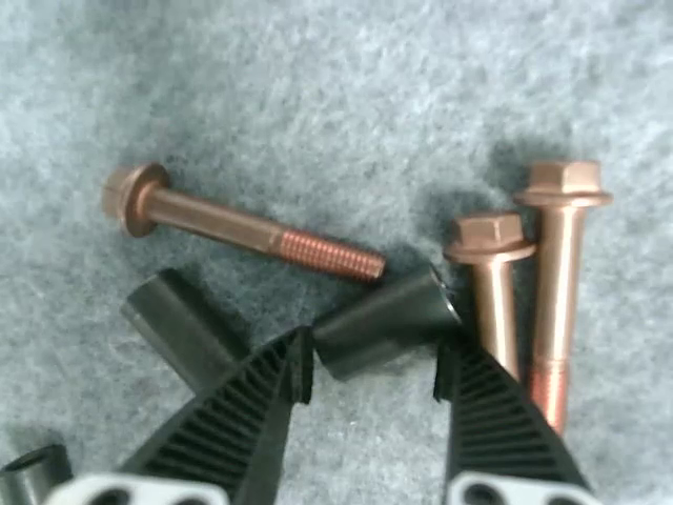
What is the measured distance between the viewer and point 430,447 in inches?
5.00

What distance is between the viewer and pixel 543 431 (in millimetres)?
86

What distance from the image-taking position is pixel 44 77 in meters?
0.137

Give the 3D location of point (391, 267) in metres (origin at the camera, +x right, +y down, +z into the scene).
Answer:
(0.011, 0.004, 0.123)

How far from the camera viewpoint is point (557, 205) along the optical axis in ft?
0.336

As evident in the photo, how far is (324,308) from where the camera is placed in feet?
0.424

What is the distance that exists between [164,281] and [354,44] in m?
0.078

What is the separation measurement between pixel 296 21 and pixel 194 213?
0.055m

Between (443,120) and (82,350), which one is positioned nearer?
(443,120)

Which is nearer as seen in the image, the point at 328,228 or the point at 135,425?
the point at 328,228

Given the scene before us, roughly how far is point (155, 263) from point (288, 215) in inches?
1.70

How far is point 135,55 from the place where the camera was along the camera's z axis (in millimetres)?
131

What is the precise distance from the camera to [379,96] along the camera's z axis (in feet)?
0.388

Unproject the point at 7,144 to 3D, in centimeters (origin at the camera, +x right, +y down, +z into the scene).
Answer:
(-10.2, -3.3, 14.3)

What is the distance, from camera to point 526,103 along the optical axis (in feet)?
0.366

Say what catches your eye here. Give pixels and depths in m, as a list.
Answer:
- mat (317,74): 0.121 m

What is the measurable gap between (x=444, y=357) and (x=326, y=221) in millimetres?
45
